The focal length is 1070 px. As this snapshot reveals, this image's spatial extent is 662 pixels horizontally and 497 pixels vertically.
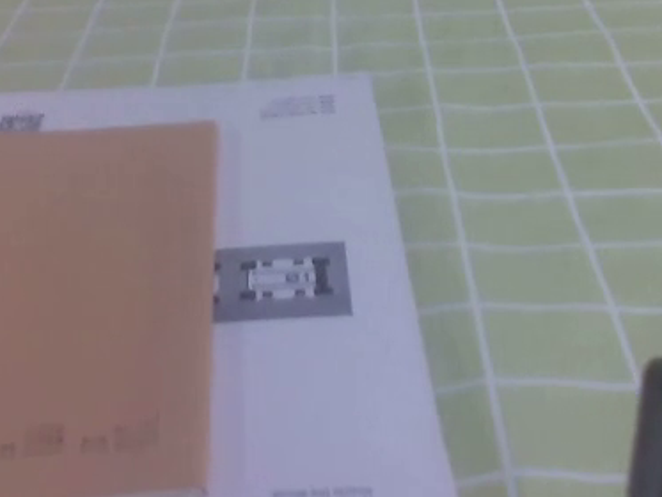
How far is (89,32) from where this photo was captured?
0.619 m

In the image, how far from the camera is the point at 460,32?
0.588 metres

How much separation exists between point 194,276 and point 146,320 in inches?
1.07

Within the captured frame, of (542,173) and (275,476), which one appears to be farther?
(542,173)

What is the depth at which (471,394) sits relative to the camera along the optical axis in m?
0.347

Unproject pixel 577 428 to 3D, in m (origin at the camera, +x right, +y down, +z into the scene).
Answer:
(0.076, 0.055, 0.333)

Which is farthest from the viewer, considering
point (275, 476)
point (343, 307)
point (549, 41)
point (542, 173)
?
point (549, 41)

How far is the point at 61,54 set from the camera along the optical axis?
59.6 centimetres

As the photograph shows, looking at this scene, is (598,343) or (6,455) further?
(598,343)

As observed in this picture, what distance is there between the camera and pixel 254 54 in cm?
58.1

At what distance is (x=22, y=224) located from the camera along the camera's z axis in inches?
15.30

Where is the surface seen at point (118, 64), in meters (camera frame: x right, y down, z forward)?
(-0.116, -0.100, 0.580)

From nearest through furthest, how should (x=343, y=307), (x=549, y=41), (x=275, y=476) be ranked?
(x=275, y=476) < (x=343, y=307) < (x=549, y=41)

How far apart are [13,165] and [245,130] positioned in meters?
0.098

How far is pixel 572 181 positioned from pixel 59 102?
0.231m

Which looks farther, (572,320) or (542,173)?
(542,173)

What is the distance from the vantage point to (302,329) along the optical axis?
34.6 cm

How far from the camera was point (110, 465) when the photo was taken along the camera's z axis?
0.951ft

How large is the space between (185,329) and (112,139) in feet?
0.429

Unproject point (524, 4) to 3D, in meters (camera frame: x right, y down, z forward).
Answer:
(0.111, -0.140, 0.617)

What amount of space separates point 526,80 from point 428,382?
0.253 meters

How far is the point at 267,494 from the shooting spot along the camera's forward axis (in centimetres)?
28.9

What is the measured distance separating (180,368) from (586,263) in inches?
6.52
